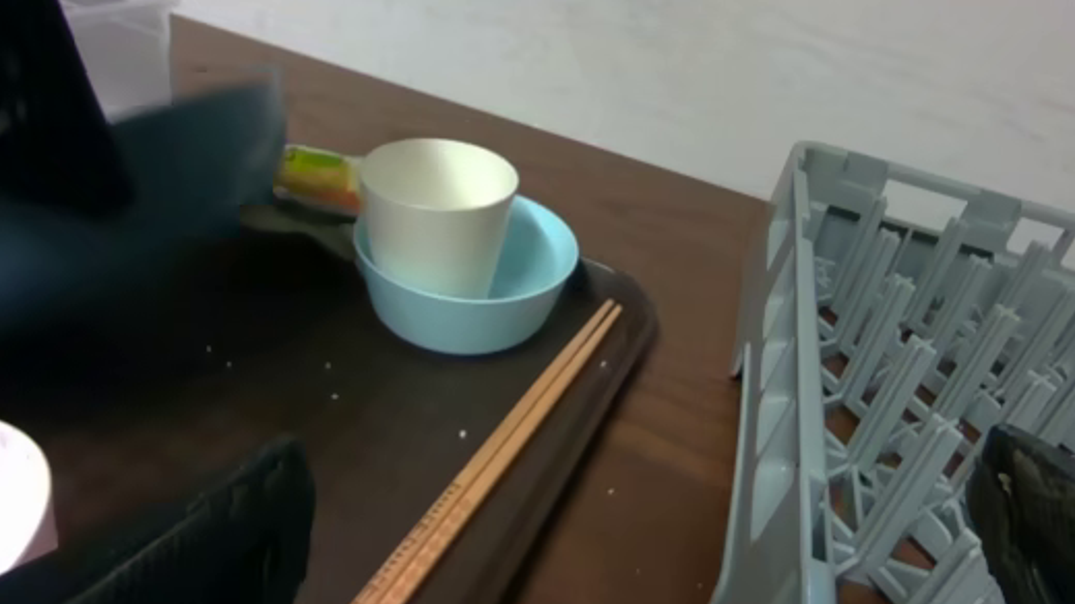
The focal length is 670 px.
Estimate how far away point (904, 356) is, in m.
0.297
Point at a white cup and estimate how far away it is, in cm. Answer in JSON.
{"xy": [437, 183], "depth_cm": 34.8}
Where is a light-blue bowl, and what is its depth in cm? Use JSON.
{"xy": [445, 325], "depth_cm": 32.9}
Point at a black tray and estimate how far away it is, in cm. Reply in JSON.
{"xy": [234, 352], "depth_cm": 31.8}
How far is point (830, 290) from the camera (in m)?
0.468
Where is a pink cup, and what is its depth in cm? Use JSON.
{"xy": [13, 482], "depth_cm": 15.9}
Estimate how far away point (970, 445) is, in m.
0.362
